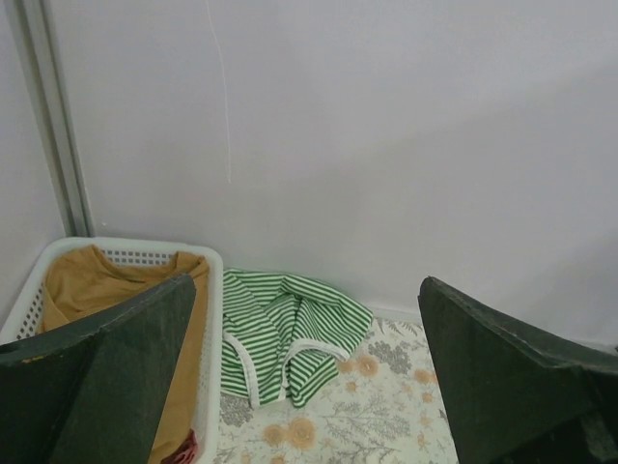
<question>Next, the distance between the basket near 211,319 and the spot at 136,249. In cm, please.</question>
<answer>18.0 cm</answer>
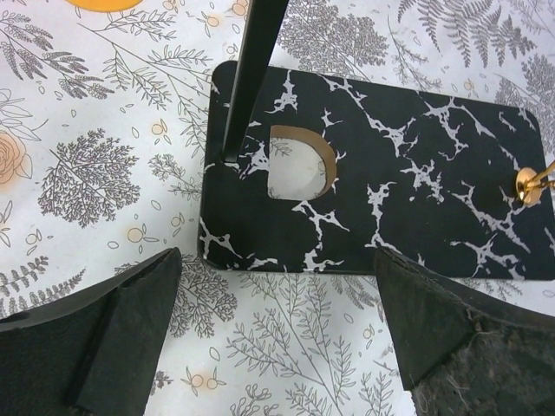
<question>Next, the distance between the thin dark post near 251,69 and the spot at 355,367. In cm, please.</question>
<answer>19.1 cm</answer>
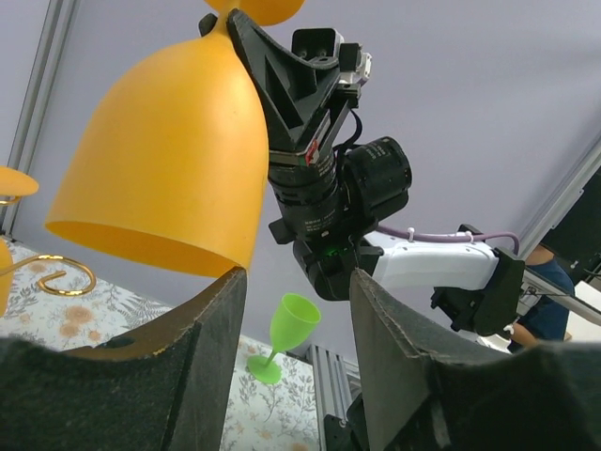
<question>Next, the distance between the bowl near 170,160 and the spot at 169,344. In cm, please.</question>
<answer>7.4 cm</answer>
